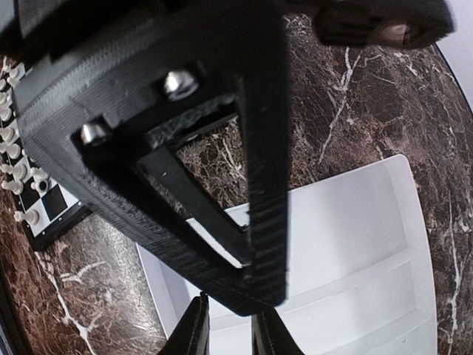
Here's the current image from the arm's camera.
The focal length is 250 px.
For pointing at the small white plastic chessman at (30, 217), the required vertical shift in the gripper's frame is down.
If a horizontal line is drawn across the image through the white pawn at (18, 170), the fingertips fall below it.
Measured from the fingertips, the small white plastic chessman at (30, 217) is 25.3 cm away.
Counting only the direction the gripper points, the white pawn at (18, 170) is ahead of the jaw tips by 14.6 cm.
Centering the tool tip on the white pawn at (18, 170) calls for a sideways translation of 25.0 cm to the left.
